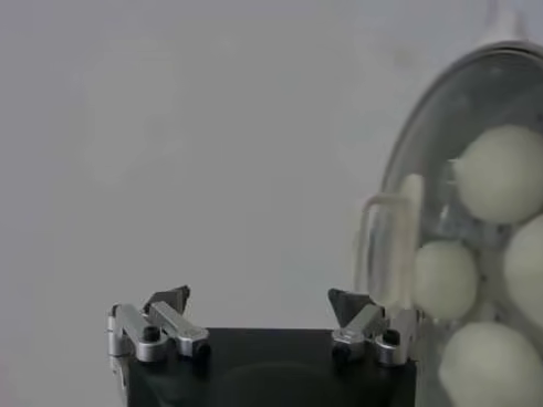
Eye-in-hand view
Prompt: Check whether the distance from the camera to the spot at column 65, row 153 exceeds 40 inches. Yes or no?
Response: no

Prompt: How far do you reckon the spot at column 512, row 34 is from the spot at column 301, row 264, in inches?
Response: 19.4

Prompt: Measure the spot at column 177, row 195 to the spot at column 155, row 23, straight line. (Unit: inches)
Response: 10.8

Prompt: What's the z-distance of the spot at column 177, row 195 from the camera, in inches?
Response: 22.2

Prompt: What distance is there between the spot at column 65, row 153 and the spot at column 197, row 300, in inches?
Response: 12.3

